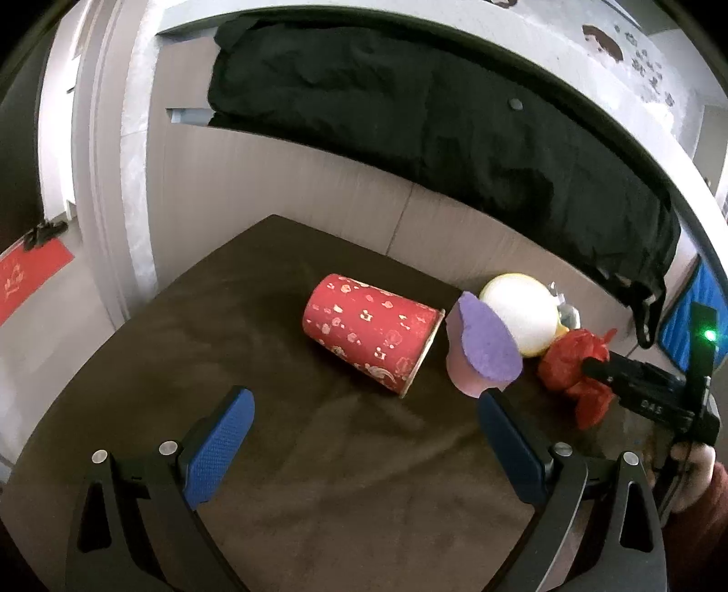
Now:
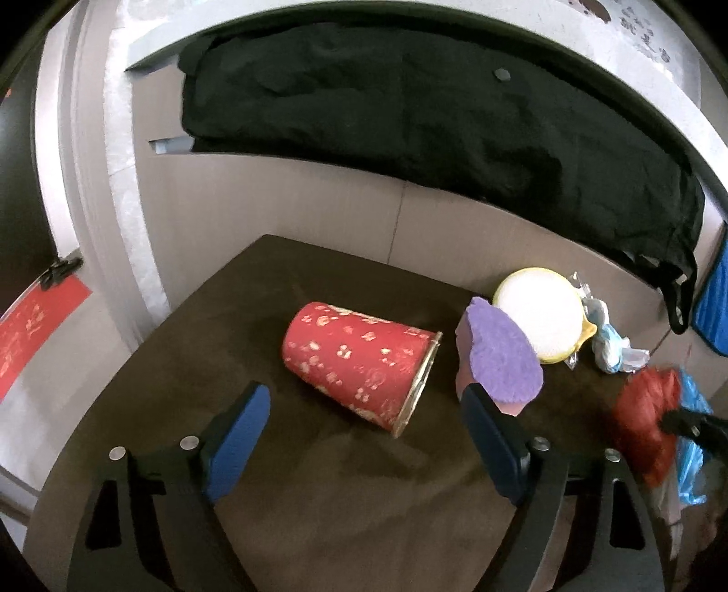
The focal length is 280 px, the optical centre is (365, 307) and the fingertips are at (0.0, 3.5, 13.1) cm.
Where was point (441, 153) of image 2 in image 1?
[452, 163]
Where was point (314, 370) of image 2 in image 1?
[336, 330]
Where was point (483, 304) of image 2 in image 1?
[472, 298]
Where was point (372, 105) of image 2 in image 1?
[397, 111]
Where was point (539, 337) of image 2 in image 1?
[518, 332]
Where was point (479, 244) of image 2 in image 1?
[471, 247]
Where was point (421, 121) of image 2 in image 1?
[439, 133]
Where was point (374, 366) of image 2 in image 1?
[393, 328]
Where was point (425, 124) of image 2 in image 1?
[442, 136]
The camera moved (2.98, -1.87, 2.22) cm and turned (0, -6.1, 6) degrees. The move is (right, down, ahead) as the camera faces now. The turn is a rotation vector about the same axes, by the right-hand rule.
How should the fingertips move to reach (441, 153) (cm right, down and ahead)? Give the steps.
In image 1: (452, 163)
Lens distortion: noticeable, but triangulation still works here
Without the rotation = (452, 163) rotated by (0, 6.1, -6) degrees = (469, 147)
Disparity in x = 469 - 441 = 28 px
Pixels from centre = 469 - 365 = 104 px
Depth = (focal length * move right - pixels from centre * move ahead) / disparity = (280 * 2.98 - 104 * 2.22) / 28 = (834.4 - 230.88) / 28 = 603.52 / 28 = 21.6 cm
Right of the camera ≈ 6.8 cm
Down from the camera ≈ -13.8 cm
From the fingertips = (right, down, depth) - fingertips = (6.8, -13.8, 21.6) - (0.0, 3.5, 13.1) = (6.8, -17.3, 8.5) cm
Between the fingers? no
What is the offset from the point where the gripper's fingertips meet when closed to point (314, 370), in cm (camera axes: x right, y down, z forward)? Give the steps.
In image 1: (336, 330)
Lens distortion: small
Without the rotation = (336, 330) rotated by (0, 6.1, -6) degrees = (368, 331)
Disparity in x = 368 - 314 = 54 px
Pixels from centre = 368 - 365 = 3 px
Depth = (focal length * move right - pixels from centre * move ahead) / disparity = (280 * 2.98 - 3 * 2.22) / 54 = (834.4 - 6.66) / 54 = 827.74 / 54 = 15.3 cm
Right of the camera = (x - centre x) * depth / focal length = (314 - 365) * 15.3 / 280 = -2.8 cm
Down from the camera = (y - centre y) * depth / focal length = (370 - 307) * 15.3 / 280 = 3.4 cm
From the fingertips = (right, down, depth) - fingertips = (-2.8, 3.4, 15.3) - (0.0, 3.5, 13.1) = (-2.8, -0.1, 2.2) cm
Between the fingers? no
